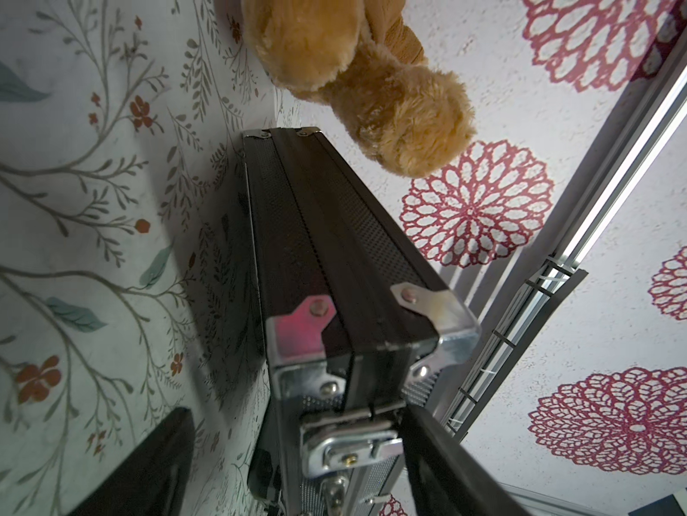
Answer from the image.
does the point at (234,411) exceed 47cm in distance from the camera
No
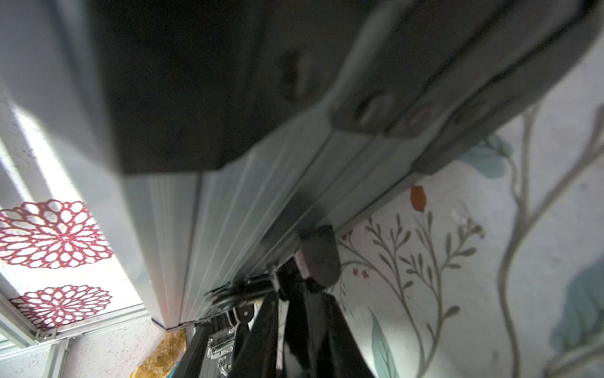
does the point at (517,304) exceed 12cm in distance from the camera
No
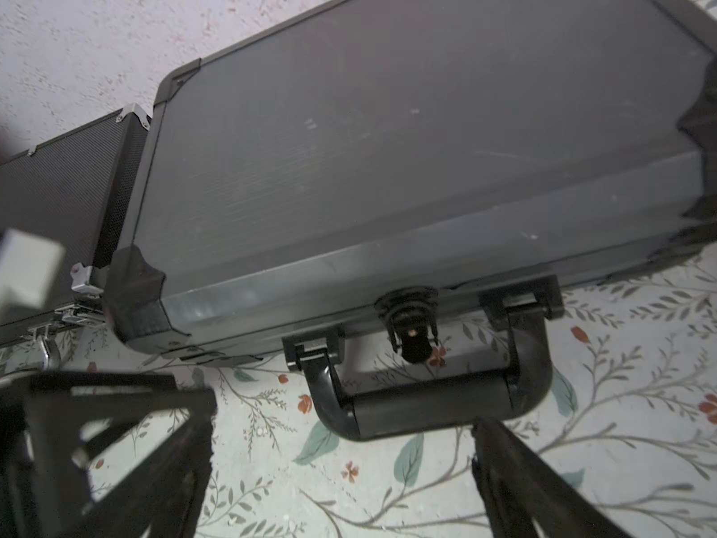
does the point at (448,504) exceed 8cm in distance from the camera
Yes
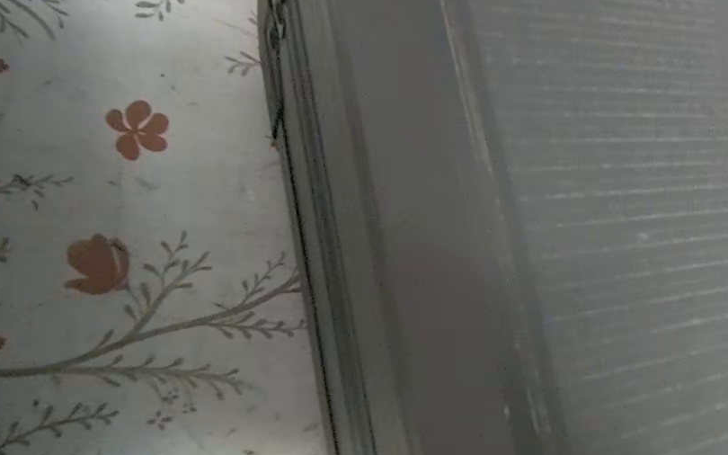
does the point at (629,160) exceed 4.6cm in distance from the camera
Yes
